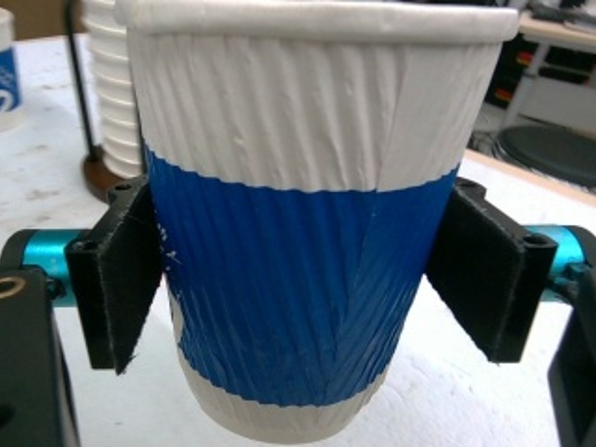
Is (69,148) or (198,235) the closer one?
(198,235)

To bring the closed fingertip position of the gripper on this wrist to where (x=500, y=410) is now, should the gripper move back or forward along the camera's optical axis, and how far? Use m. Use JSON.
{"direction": "forward", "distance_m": 0.086}

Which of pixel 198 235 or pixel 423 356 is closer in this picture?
pixel 198 235

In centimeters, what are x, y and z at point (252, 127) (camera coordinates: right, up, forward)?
(-0.6, 1.3, 5.3)

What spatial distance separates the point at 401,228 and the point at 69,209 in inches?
10.39

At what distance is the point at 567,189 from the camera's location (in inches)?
15.50

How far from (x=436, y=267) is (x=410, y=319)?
14.6 cm

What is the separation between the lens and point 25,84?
0.427 m

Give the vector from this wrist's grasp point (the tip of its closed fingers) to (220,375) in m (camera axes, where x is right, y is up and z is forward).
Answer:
(-0.014, -0.025, -0.030)

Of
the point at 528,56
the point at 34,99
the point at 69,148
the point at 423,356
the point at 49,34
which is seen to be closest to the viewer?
the point at 423,356

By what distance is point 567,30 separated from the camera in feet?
3.822

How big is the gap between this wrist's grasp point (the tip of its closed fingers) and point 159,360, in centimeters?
11.5

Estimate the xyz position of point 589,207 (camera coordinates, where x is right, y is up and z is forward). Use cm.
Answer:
(24.8, 1.4, 37.1)

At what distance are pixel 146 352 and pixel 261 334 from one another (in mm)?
141

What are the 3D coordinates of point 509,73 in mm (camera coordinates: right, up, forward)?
(1233, 882, 2493)

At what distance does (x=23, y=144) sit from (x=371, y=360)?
0.359 metres

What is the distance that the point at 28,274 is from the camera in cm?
6.3

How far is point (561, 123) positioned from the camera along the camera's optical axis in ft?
5.435

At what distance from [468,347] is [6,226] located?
0.286 metres

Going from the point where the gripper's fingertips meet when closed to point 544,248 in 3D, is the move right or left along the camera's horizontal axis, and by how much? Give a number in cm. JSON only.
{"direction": "right", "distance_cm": 4.4}

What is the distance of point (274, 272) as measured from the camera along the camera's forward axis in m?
0.065

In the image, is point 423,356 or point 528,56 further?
point 528,56

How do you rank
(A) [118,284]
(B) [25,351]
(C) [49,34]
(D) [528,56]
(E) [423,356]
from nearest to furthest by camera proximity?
(B) [25,351], (A) [118,284], (E) [423,356], (C) [49,34], (D) [528,56]

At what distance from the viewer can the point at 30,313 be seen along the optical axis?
5.5 cm

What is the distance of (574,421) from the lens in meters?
0.067

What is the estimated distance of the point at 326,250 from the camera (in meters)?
0.064

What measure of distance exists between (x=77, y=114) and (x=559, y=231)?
1.373 feet
